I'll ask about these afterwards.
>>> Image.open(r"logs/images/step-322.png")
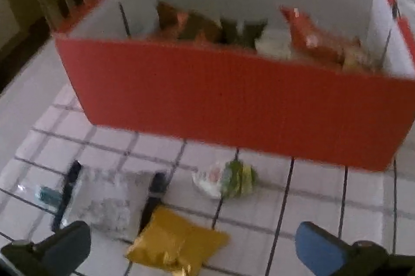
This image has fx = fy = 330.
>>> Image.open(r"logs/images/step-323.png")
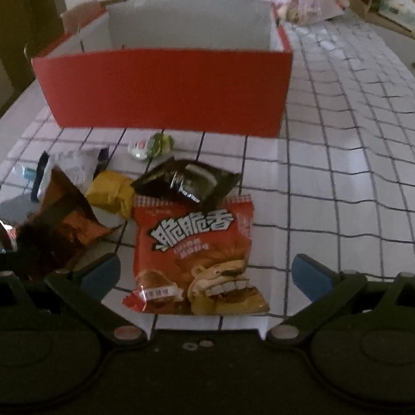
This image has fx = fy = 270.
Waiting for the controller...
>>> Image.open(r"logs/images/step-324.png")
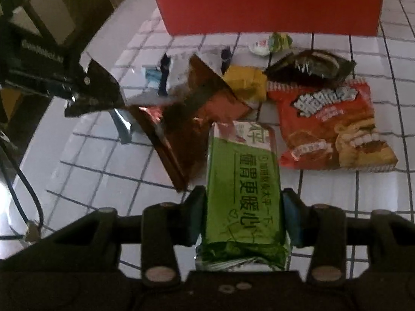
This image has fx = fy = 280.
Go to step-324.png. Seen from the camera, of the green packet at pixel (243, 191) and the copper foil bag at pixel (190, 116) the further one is the copper foil bag.
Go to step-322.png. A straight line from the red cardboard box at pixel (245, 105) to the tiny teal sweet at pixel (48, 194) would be 171 mm long.
